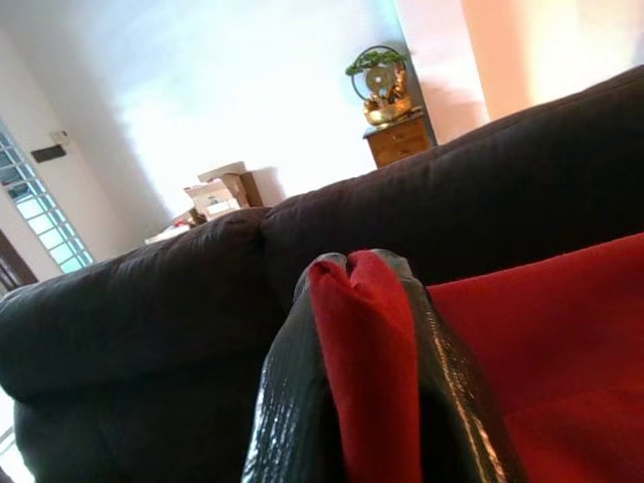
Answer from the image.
Question: Is the spot at pixel x=46, y=414 more in the foreground than the spot at pixel x=502, y=147? True or false?
Answer: false

Question: Distance of the spot at pixel x=18, y=371 from camera < 440 mm? True or false?
Answer: false

Question: The spot at pixel x=15, y=335 — depth (mm)? Number only.
Answer: 781

Question: What is the depth value of the spot at pixel x=589, y=95 (mm)? Number only.
Answer: 476

